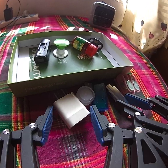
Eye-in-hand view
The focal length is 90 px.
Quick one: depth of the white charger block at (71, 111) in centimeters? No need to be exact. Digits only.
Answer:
11
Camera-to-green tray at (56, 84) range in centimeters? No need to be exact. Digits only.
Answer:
13
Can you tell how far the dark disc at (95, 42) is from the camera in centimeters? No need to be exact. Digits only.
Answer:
22
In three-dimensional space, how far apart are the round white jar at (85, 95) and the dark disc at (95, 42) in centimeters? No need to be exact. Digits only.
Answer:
15
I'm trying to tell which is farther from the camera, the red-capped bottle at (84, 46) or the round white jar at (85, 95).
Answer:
red-capped bottle
